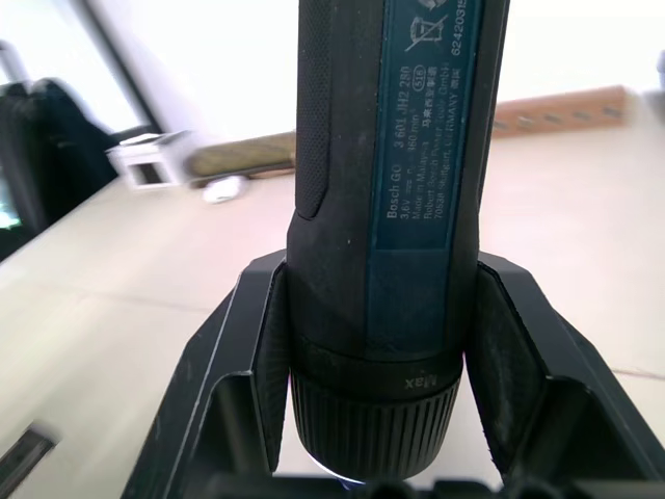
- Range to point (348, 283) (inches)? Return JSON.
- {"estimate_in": 2.7}
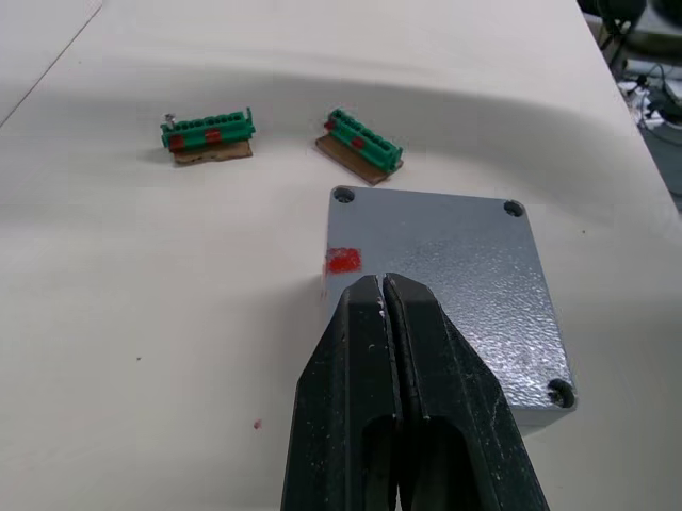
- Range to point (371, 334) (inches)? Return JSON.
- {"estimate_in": 2.7}
